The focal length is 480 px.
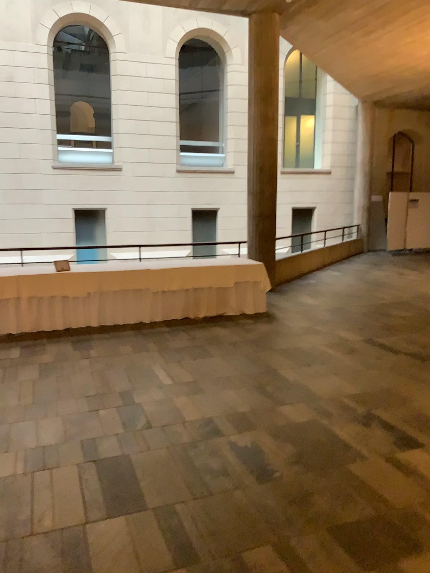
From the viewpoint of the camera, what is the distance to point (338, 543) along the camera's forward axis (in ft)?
7.32

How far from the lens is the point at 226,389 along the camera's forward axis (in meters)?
4.13

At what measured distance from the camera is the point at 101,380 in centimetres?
431

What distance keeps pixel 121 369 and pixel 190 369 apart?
2.20 ft

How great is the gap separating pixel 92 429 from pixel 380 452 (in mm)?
1952

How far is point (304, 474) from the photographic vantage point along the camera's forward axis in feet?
9.20

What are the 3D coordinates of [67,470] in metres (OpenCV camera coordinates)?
(-0.88, 1.13, 2.85)

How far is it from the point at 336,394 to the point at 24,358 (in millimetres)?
3125

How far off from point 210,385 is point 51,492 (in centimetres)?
184

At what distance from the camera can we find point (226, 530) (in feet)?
7.60

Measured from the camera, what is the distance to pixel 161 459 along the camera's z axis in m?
2.98

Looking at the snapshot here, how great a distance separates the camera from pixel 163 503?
99.3 inches

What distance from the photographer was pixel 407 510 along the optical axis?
248 cm

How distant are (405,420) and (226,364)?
1808mm

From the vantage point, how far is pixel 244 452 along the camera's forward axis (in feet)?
10.0

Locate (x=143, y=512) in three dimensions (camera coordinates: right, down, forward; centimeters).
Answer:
(-36, 119, 245)

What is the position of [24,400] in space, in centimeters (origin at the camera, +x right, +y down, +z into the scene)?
(-153, 97, 385)
